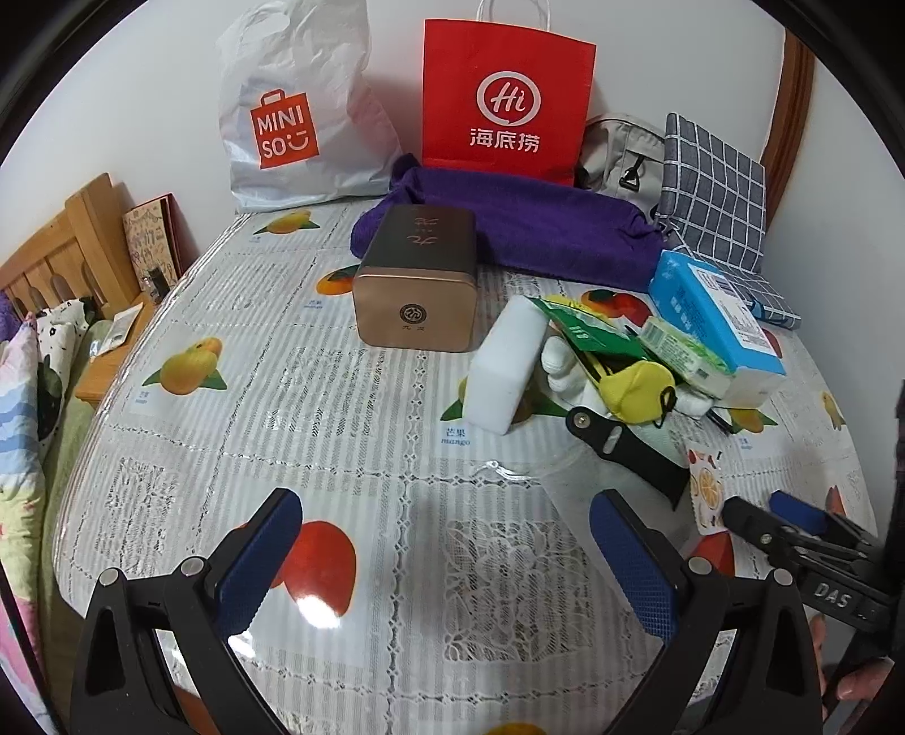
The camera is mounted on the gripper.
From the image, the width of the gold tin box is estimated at eight centimetres.
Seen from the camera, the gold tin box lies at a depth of twenty-one centimetres.
